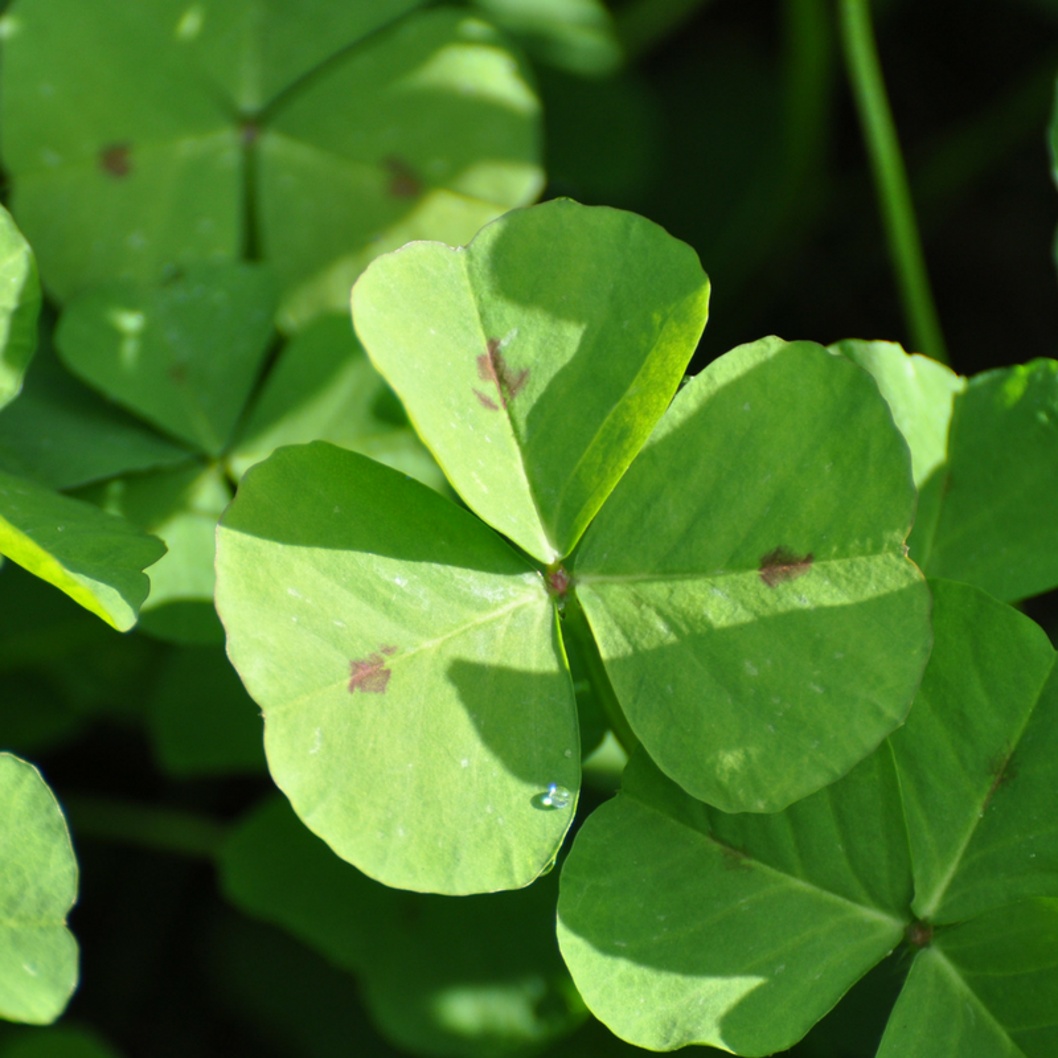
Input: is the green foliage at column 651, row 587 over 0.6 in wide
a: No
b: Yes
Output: b
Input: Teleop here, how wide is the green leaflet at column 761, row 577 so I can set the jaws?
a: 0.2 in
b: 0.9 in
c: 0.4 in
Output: b
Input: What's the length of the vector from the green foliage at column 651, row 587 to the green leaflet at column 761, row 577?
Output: 0.2 in
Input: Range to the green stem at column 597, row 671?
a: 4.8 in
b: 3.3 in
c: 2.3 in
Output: b
